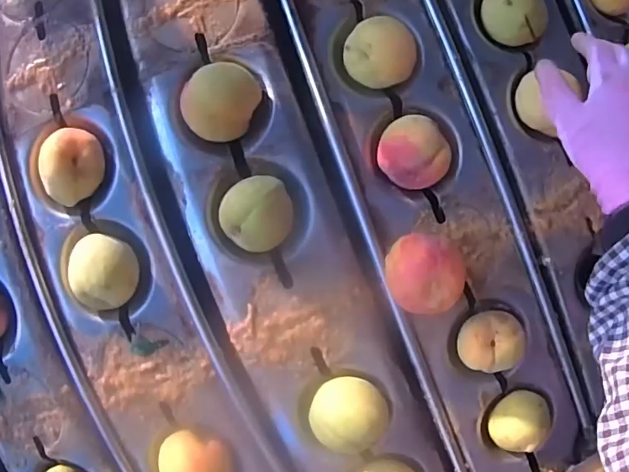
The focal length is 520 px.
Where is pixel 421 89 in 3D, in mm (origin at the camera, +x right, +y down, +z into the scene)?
(94, -128, 434)

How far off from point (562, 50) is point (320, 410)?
39.6cm

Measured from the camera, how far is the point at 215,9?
405 mm

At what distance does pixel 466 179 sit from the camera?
0.437m

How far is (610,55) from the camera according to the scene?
35.3cm

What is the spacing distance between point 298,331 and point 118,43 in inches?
11.21

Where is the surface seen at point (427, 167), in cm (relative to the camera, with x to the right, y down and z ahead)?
(9.0, -5.4, 40.6)

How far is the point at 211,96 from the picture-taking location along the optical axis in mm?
380

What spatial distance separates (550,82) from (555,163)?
0.101 metres

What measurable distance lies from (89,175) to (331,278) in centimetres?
21.6

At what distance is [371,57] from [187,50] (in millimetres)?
155

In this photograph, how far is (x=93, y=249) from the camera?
387 millimetres

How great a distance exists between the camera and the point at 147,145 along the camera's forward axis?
16.12 inches

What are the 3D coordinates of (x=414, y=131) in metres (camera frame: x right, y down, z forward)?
(0.080, -0.083, 0.402)

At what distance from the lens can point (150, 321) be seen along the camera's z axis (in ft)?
1.359

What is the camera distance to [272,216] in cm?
40.5

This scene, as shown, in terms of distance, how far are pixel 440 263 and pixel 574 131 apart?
14.5 cm

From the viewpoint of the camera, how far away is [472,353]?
0.423m
